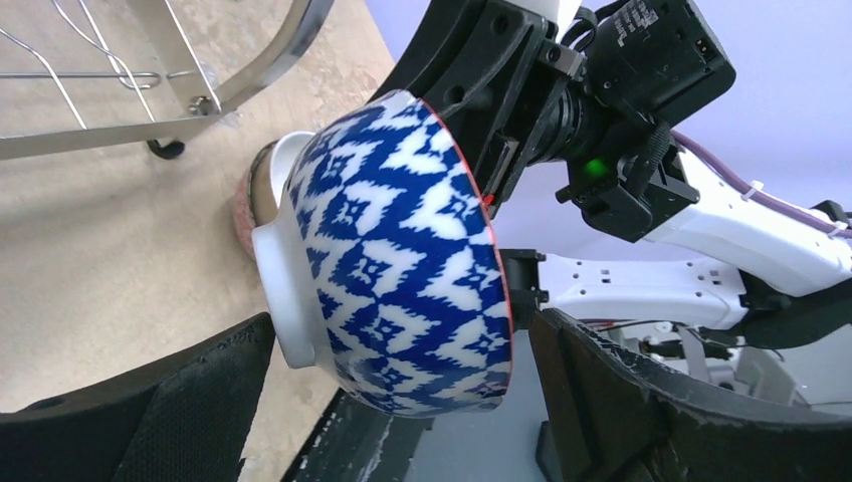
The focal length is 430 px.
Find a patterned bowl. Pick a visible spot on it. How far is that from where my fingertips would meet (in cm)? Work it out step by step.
Where the fingertips would meet: pixel (409, 318), depth ~ 14.8 cm
Patterned bowl: pixel (383, 278), depth ~ 10.5 cm
Forward = object depth - fingertip depth = 10.5 - 14.8 = -4.3 cm
Right of the fingertips ~ -0.4 cm
Down from the fingertips ~ -1.7 cm
Straight-line distance = sqrt(forward**2 + right**2 + down**2) = sqrt((-4.3)**2 + (-0.4)**2 + (-1.7)**2) = 4.6 cm
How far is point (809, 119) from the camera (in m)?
0.545
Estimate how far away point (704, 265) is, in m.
0.433
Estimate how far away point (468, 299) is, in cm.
10.6
